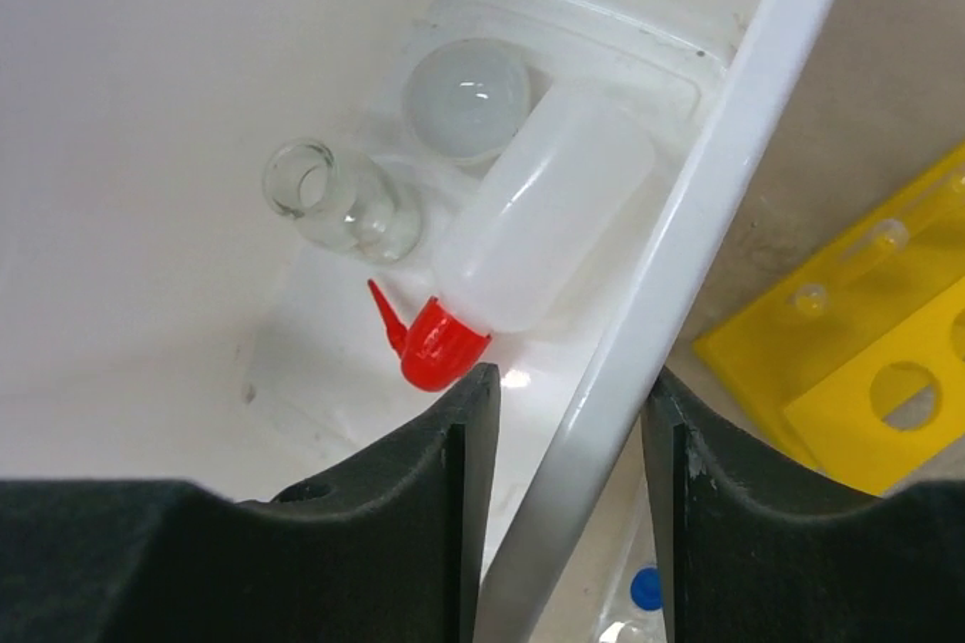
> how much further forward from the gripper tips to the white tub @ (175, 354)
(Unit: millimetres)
76 millimetres forward.
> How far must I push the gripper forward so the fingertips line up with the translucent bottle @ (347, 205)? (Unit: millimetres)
About 122 millimetres, forward only.
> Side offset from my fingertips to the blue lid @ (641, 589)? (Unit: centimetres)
About 3 centimetres right.
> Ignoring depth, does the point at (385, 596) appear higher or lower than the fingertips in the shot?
In the shot, the point at (385, 596) appears lower than the fingertips.
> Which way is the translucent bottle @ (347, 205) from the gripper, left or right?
Pretty sure it's left.
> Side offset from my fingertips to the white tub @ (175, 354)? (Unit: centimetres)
18 centimetres left.
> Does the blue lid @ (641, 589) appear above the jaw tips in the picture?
No.
